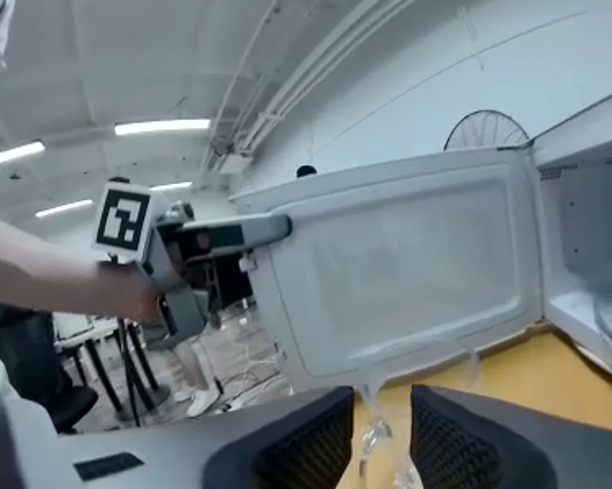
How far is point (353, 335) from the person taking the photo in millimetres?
276

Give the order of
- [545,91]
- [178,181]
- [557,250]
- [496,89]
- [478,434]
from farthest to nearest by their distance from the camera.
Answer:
[178,181] → [496,89] → [545,91] → [557,250] → [478,434]

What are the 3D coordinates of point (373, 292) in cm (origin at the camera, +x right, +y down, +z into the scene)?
(7.4, 5.5, 26.8)

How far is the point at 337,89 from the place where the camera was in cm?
286.2

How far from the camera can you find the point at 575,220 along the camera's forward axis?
0.206 metres

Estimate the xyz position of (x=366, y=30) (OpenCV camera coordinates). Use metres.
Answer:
(0.414, -1.960, 1.844)

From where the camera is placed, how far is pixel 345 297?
0.275m

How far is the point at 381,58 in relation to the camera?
7.185 feet

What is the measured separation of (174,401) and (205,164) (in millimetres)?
4311

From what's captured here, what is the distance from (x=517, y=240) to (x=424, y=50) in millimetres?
2454

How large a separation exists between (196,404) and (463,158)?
2057 mm

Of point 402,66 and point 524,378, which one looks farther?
point 402,66

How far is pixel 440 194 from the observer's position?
0.244 m

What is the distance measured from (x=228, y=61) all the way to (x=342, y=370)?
3.667 metres

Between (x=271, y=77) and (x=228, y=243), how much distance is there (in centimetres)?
380.7

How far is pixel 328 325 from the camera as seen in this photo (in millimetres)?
281

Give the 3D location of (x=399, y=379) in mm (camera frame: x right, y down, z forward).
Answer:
(106, 166, 260)

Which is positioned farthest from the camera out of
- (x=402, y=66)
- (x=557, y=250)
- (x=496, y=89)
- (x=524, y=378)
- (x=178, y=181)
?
(x=178, y=181)

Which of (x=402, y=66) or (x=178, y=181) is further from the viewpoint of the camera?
(x=178, y=181)

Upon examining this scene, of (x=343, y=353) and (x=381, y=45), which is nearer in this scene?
(x=343, y=353)

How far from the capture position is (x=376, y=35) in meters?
2.167

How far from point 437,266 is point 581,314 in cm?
18.6

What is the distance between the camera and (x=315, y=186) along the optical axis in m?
0.268
